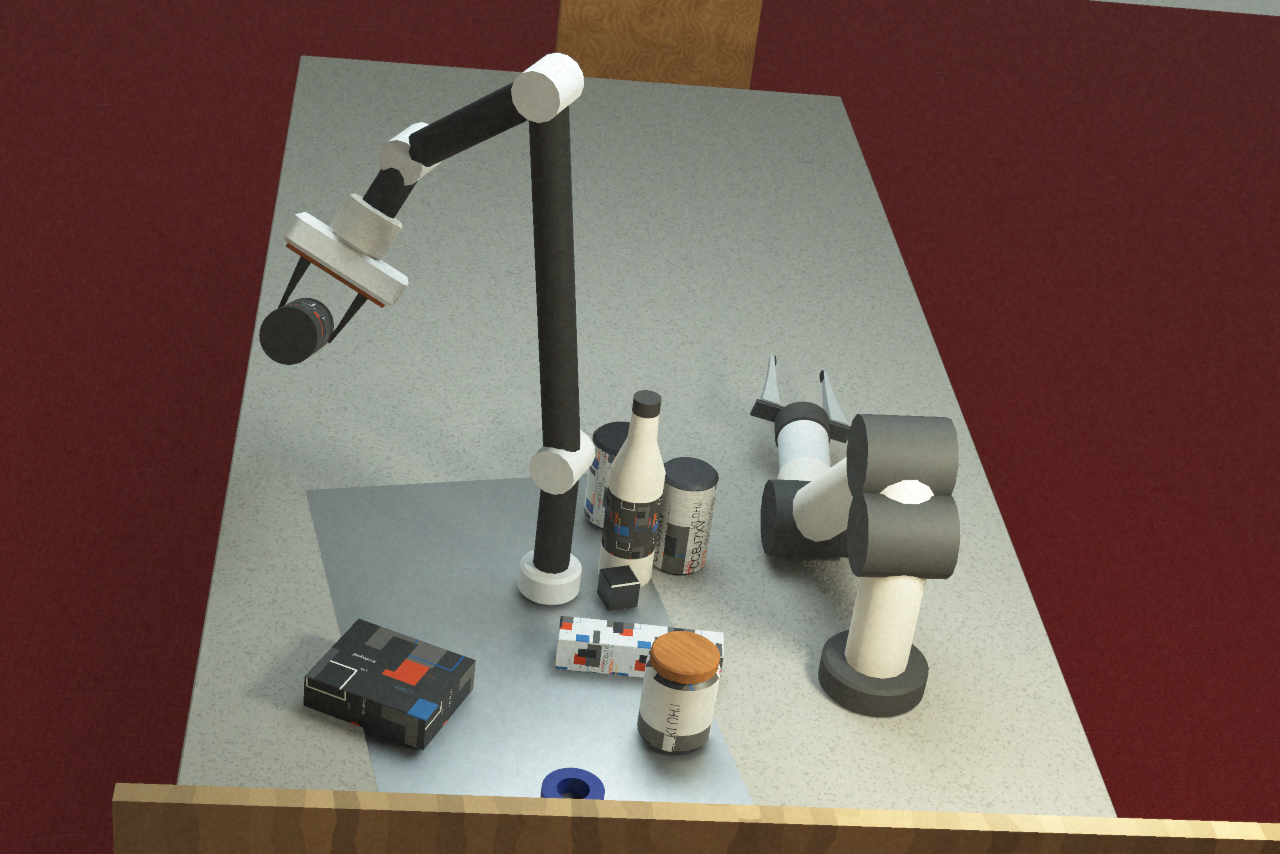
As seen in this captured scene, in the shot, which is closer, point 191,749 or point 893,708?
point 191,749

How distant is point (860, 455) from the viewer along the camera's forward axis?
2118 mm

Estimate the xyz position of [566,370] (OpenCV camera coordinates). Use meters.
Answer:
(-0.075, -0.058, 2.147)

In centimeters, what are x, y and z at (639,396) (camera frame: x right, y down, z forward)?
(-0.1, -3.2, 222.7)

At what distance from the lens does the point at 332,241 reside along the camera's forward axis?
88.00 inches

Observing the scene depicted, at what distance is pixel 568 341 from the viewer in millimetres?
2133

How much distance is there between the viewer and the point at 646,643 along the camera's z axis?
85.71 inches

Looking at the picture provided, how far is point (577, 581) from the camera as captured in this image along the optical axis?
7.489ft

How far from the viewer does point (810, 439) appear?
8.069ft

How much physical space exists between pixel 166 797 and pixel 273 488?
862 mm

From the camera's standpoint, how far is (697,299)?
2.923 meters

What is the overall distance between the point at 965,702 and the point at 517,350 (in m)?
0.830

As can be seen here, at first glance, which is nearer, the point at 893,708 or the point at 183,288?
the point at 893,708

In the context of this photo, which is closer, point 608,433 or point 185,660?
point 608,433

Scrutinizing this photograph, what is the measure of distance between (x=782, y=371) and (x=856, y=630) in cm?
67.1

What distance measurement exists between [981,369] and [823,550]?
7.279ft

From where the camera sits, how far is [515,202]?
10.236ft

